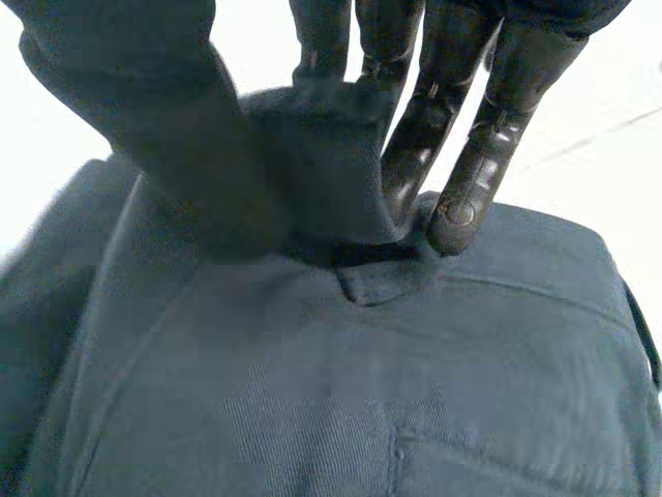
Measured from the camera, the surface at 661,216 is 63 cm away.
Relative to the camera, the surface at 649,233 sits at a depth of 63 cm.
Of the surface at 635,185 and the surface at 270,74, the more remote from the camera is the surface at 635,185.
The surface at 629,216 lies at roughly 66 cm from the camera.
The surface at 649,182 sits 65 cm from the camera.
